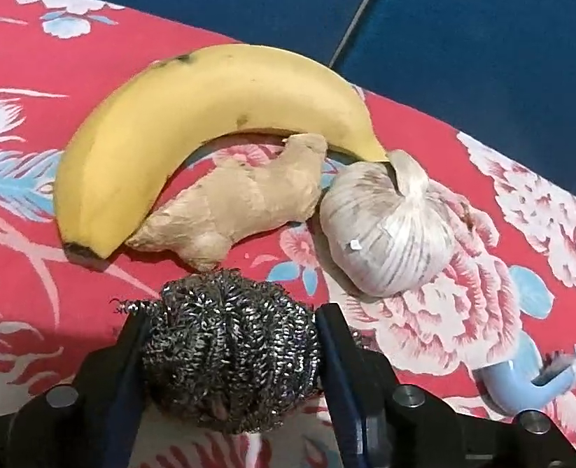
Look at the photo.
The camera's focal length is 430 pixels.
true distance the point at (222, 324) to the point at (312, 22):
32 cm
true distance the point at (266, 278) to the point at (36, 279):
8 cm
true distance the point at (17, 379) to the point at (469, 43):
43 cm
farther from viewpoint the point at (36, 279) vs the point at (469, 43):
the point at (469, 43)
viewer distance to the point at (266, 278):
15 cm
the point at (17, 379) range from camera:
10 cm
